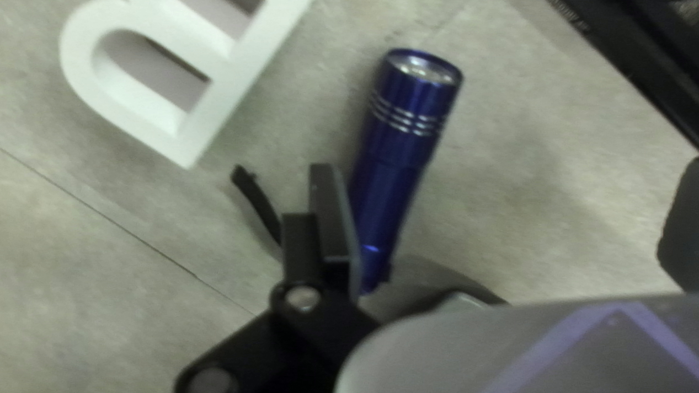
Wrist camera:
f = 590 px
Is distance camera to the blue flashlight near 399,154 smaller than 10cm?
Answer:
No.
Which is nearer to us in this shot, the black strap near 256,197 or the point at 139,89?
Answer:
The point at 139,89.
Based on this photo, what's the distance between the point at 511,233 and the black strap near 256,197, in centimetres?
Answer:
9.6cm.
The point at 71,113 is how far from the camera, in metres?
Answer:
0.204m.
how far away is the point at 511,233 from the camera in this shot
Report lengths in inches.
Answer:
9.0in.
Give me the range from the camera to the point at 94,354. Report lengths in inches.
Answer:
10.8in.
